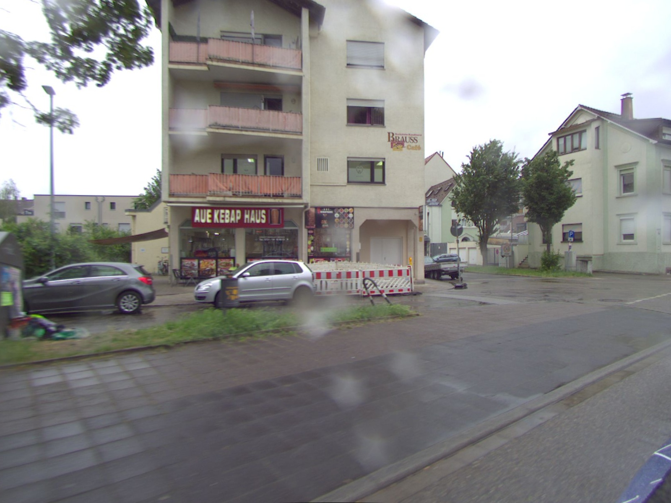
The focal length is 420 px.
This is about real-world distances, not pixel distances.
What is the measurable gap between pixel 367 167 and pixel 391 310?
644 inches

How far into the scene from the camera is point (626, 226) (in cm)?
3068

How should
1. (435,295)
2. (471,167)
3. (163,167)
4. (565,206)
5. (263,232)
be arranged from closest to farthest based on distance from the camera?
(435,295) < (163,167) < (263,232) < (565,206) < (471,167)

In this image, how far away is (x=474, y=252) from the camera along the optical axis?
161ft

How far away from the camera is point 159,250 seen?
89.1 ft

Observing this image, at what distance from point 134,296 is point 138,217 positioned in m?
17.2

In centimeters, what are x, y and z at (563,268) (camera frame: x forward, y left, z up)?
(2932, -1602, -117)

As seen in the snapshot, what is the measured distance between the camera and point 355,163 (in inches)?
945

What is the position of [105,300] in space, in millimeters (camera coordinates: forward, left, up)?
(11379, 6290, -1297)

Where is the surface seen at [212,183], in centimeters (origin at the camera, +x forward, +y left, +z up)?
(1759, 521, 276)

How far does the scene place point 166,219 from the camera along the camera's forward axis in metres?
19.9

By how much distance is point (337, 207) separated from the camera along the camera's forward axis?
66.1 ft

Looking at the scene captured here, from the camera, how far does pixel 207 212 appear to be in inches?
753

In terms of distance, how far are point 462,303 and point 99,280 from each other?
10249 millimetres

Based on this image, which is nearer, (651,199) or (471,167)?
(651,199)

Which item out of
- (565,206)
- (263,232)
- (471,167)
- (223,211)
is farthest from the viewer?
(471,167)

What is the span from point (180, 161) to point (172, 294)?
6496 mm

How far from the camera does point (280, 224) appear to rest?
19709 mm

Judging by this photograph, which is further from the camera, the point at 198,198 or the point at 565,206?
the point at 565,206

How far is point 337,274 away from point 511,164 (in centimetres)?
2627

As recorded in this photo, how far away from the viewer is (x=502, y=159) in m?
35.0

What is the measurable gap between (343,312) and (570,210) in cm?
3117

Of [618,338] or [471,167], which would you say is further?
[471,167]
